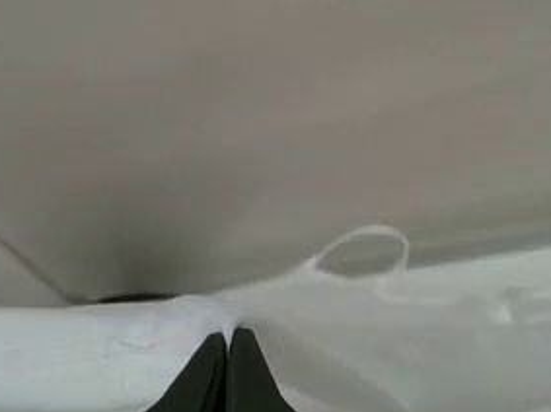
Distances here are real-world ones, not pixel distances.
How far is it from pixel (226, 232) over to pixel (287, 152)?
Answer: Approximately 157 mm.
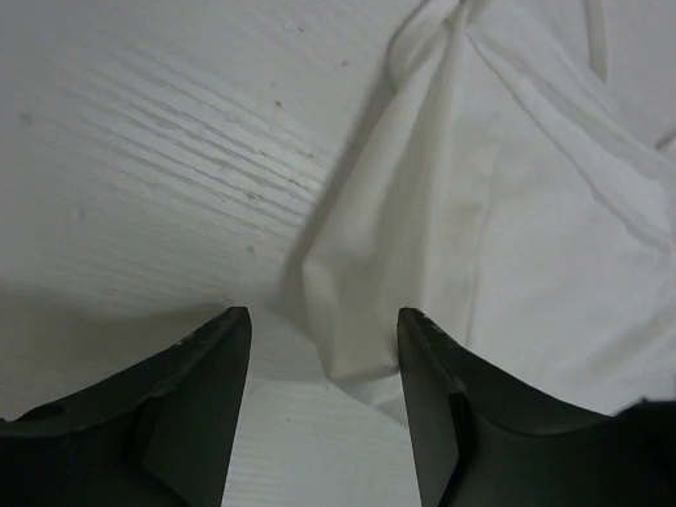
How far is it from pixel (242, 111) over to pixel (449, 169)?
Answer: Approximately 89 mm.
